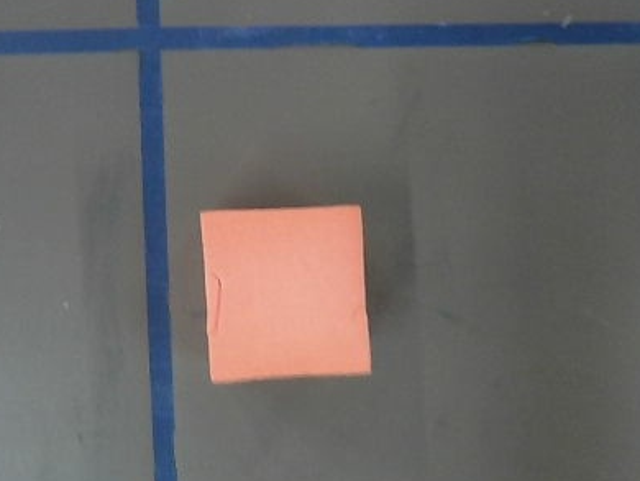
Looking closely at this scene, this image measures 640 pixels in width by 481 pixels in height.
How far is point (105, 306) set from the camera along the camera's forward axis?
0.324 metres

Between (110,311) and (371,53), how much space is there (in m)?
0.160

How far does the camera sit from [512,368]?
348mm

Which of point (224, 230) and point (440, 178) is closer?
point (224, 230)

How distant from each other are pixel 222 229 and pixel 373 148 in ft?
0.317

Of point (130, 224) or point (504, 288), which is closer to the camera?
point (130, 224)

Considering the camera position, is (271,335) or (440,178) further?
(440,178)

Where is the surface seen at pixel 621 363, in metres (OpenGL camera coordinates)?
(0.137, -0.057, -0.355)

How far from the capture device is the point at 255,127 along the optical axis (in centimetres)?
33.5

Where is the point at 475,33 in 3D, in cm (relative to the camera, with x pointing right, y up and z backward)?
(6.8, 9.1, -34.8)

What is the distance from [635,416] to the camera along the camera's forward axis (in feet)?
1.166

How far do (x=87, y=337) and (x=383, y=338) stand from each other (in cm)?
13.0

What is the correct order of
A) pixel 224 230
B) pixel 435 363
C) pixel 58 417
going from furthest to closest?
pixel 435 363 → pixel 58 417 → pixel 224 230

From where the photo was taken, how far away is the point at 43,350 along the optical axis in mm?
320

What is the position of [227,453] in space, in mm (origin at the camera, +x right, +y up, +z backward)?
(-41, -94, -330)

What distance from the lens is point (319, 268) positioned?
277 millimetres

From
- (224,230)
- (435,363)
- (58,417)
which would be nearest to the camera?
(224,230)

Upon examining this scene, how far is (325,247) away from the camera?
278 mm

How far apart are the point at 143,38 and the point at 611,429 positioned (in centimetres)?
27.3

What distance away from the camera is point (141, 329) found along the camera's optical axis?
12.84 inches

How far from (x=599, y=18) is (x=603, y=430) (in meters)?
0.186

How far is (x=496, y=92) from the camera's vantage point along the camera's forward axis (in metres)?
0.349

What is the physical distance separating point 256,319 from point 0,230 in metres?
0.126
